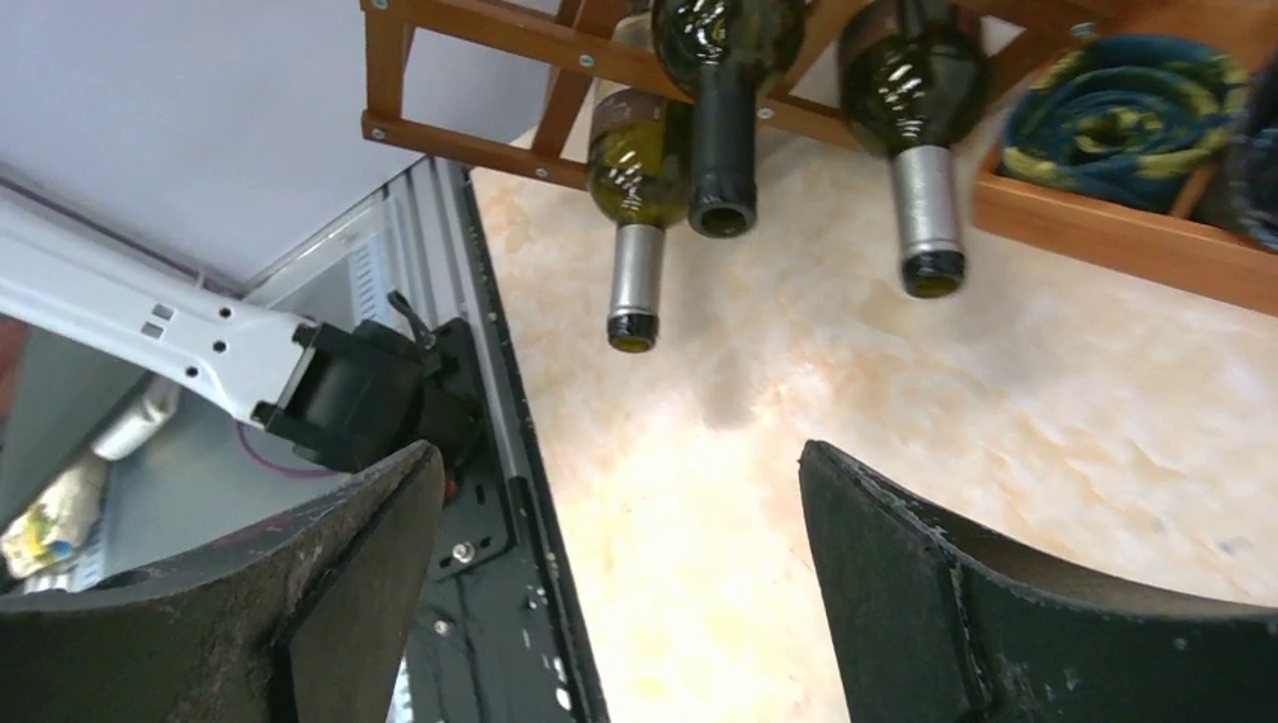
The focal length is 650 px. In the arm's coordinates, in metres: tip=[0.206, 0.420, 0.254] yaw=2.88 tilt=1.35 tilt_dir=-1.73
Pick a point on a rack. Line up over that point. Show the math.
Rack: pixel (561, 38)
Where the gripper would land: (814, 588)
Gap right in the image ≈ -0.066 m
Gap up in the image ≈ 0.249 m
Image right, in the arm's axes = (cos(yaw), sin(yaw)) = (cos(2.88), sin(2.88)) = (-0.966, 0.259)
Image up, in the arm's axes = (-sin(yaw), cos(yaw)) = (-0.259, -0.966)
Move = gap right × image right + gap up × image up = -0.066 × (-0.966, 0.259) + 0.249 × (-0.259, -0.966) = (-0.001, -0.258) m
New position = tip + move = (0.206, 0.420) + (-0.001, -0.258) = (0.205, 0.162) m
Length of the move = √((-0.001)² + (-0.258)²) = 0.258 m
Already lined up (within 0.02 m)? 0.258 ≥ 0.02, so no
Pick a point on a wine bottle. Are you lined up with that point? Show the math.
Wine bottle: pixel (641, 124)
Where the gripper would land: (814, 588)
Gap right in the image ≈ -0.048 m
Gap up in the image ≈ 0.241 m
Image right, in the arm's axes = (cos(yaw), sin(yaw)) = (cos(2.88), sin(2.88)) = (-0.966, 0.259)
Image up, in the arm's axes = (-sin(yaw), cos(yaw)) = (-0.259, -0.966)
Move = gap right × image right + gap up × image up = -0.048 × (-0.966, 0.259) + 0.241 × (-0.259, -0.966) = (-0.016, -0.245) m
New position = tip + move = (0.206, 0.420) + (-0.016, -0.245) = (0.190, 0.175) m
Length of the move = √((-0.016)² + (-0.245)²) = 0.246 m
Lined up (within 0.02 m)? 0.246 ≥ 0.02, so no
